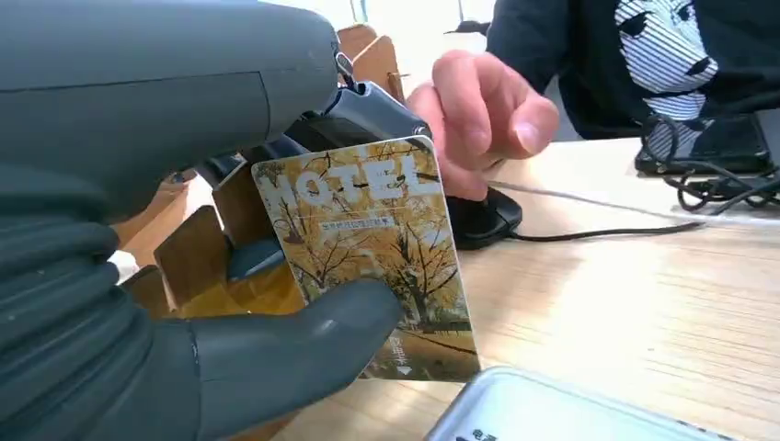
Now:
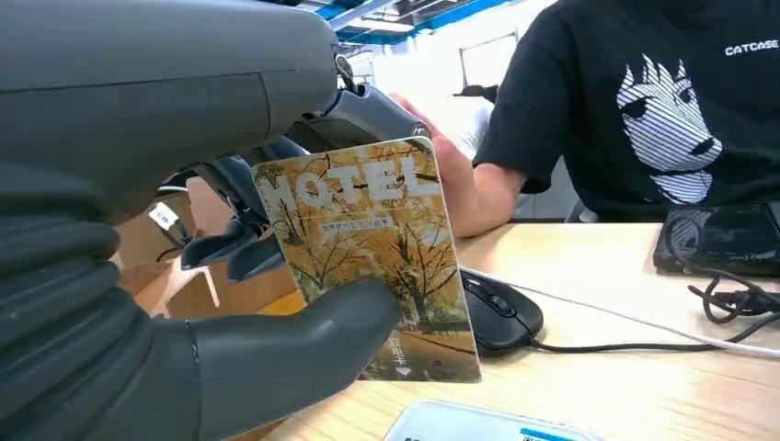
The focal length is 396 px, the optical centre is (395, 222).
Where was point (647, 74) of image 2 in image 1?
out of view
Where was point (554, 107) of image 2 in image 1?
[549, 24]
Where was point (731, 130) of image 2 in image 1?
[728, 49]
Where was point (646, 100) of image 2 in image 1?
[645, 16]
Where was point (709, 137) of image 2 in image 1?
[706, 56]
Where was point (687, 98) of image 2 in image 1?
[685, 16]
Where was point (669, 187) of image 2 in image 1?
[661, 110]
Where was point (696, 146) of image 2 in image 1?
[693, 65]
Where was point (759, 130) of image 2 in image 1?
[758, 48]
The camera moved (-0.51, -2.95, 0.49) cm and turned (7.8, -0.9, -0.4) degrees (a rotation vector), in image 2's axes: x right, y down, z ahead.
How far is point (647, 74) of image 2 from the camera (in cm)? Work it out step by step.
Same point in image 1: out of view, so can't triangulate
Estimated depth ≈ 52.1 cm
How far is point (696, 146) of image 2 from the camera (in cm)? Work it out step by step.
Same point in image 1: (693, 65)
Lens distortion: small
Corrected for the turn = (693, 65) rotated by (-7.8, 0.9, 0.4) degrees = (691, 125)
Parallax in y = 125 − 146 = -21 px
Pixels from centre = 125 − 222 = -97 px
Depth = (focal length × move down − pixels from centre × move ahead) / parallax = (396 × (-2.95) − (-97) × 0.49) / (-21) = (-1168.2 − (-47.53)) / (-21) = -1120.67 / (-21) = 53.4 cm
